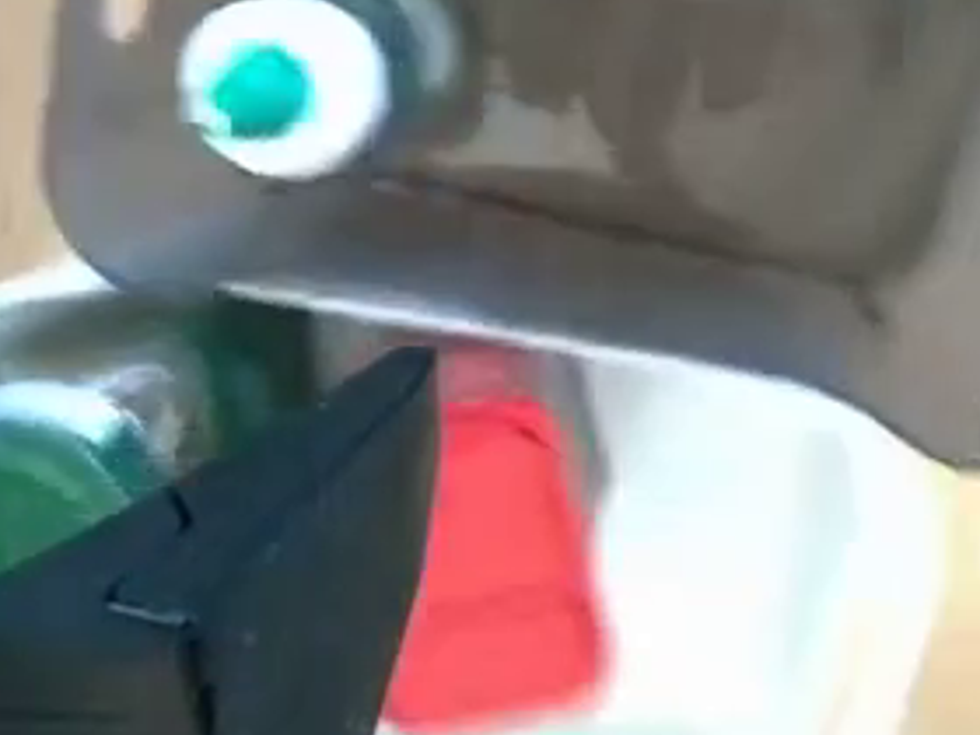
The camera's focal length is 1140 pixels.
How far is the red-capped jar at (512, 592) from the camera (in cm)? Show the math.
Actual size ≈ 6.5 cm
Opposite edges: (490, 729), (544, 401)
Size in pixels = sqrt((544 - 490)^2 + (729 - 401)^2) = 332 px
Distance = focal length * actual size / size in pixels = 1140 * 6.5 / 332 = 22.3 cm
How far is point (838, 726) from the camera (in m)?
0.317
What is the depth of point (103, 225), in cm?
28.1
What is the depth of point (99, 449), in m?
0.181
